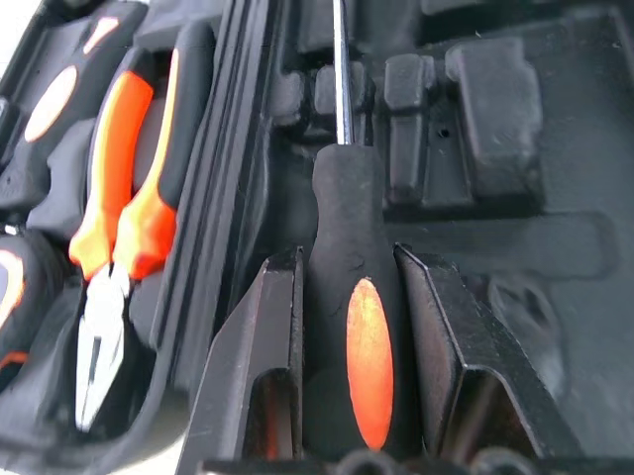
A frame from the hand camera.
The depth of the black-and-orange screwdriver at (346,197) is 3.5 in.
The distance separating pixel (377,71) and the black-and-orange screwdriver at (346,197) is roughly 2.5 in.
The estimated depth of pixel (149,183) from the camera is 5.1 in.
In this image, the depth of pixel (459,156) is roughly 4.4 in.
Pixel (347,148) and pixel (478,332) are 2.1 in apart.
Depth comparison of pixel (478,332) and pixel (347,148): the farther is pixel (347,148).
